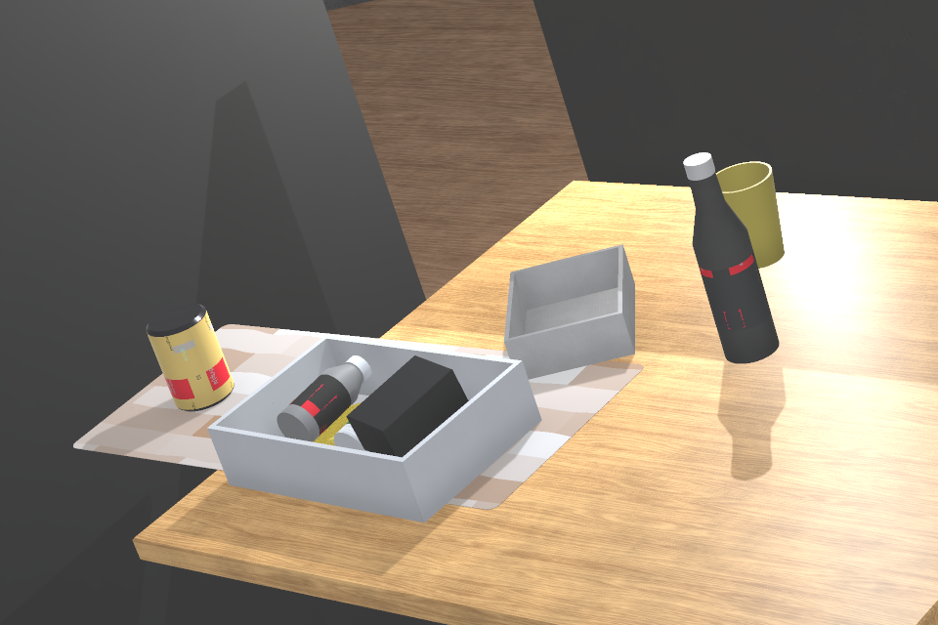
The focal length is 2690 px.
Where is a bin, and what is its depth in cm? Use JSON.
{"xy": [572, 312], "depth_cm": 308.9}
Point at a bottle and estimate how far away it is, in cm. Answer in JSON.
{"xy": [729, 269], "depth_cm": 281.5}
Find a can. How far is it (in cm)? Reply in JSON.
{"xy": [190, 356], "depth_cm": 312.7}
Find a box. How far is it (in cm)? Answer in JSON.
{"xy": [407, 407], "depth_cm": 279.3}
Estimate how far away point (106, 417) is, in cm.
322.2
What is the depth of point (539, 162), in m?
5.450
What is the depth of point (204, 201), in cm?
344.6
